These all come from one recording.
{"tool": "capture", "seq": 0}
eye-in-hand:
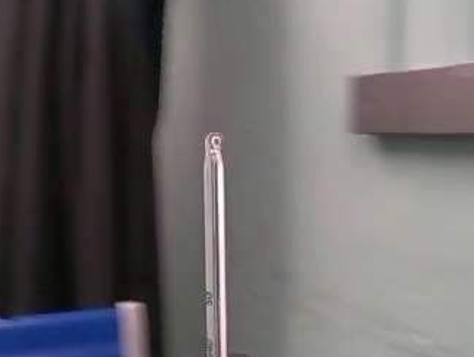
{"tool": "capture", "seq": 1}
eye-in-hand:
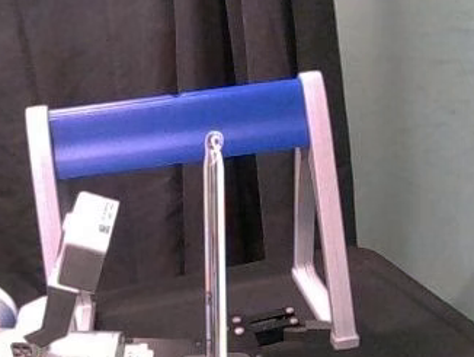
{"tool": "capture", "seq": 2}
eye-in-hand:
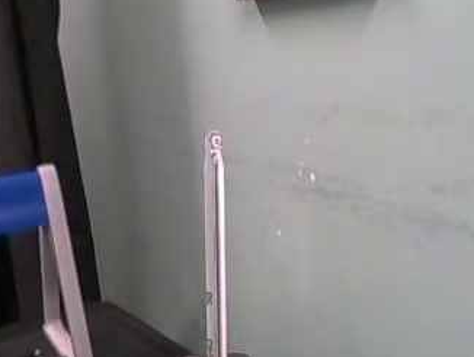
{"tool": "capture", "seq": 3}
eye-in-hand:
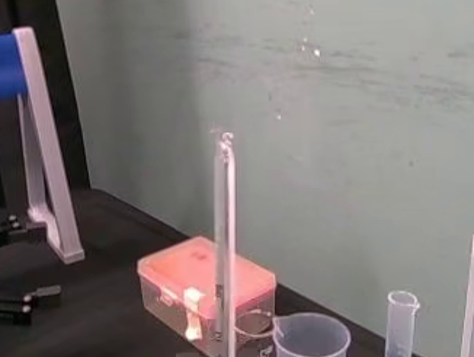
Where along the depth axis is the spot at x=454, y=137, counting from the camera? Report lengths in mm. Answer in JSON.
{"estimate_mm": 724}
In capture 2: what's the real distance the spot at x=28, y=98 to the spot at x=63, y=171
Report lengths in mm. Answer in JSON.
{"estimate_mm": 150}
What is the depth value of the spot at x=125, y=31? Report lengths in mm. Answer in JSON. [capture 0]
{"estimate_mm": 1014}
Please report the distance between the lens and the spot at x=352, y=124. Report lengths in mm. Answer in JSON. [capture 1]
{"estimate_mm": 1431}
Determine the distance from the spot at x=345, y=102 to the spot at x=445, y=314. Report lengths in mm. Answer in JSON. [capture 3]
{"estimate_mm": 320}
